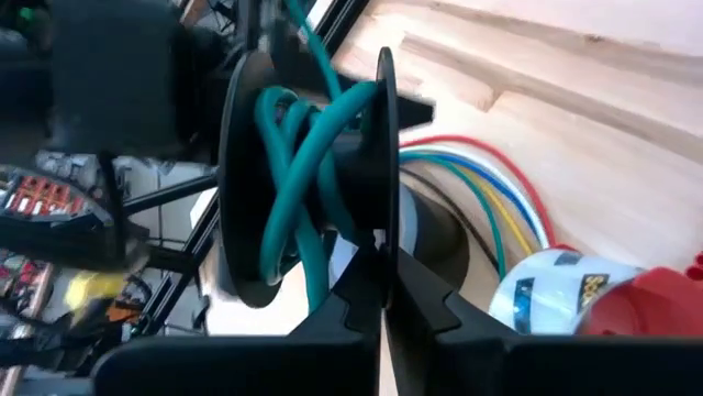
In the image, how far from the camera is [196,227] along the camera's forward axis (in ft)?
2.294

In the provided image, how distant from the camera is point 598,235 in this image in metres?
0.229

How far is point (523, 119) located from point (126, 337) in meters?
0.787

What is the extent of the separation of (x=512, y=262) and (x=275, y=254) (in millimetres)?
222

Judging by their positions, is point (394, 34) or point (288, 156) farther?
point (394, 34)

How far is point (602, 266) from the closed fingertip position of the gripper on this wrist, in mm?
115

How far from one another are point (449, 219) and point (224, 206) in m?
0.238

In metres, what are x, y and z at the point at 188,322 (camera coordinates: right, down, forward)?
(-0.288, 0.227, 0.629)

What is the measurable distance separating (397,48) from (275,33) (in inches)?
13.19

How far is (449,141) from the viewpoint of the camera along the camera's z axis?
34.2 cm

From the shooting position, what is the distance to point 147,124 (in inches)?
4.95

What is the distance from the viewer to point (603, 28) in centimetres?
27.1

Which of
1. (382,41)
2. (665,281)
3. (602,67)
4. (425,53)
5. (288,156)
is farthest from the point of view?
(382,41)

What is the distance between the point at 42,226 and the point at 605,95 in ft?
2.310

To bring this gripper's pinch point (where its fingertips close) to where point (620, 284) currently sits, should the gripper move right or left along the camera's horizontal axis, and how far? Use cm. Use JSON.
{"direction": "right", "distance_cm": 10.3}

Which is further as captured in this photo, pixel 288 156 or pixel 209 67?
pixel 209 67

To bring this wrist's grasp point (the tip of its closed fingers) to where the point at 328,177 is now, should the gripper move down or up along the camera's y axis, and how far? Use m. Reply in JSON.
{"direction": "up", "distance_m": 0.023}

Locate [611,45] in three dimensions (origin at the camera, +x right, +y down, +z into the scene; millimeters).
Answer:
(195, -111, 263)

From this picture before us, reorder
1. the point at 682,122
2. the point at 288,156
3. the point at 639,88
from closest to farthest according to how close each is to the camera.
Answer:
1. the point at 288,156
2. the point at 682,122
3. the point at 639,88

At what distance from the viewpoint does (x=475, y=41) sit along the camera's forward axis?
0.362 metres

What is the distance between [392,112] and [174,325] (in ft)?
2.405

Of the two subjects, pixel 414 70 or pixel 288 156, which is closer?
pixel 288 156

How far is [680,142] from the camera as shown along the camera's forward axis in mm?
214

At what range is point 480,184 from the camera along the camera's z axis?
300 millimetres

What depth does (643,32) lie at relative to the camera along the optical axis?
25.0cm

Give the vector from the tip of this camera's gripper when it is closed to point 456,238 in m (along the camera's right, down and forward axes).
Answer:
(0.077, 0.017, 0.185)

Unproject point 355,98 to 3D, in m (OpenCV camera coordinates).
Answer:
(0.001, -0.025, 0.094)
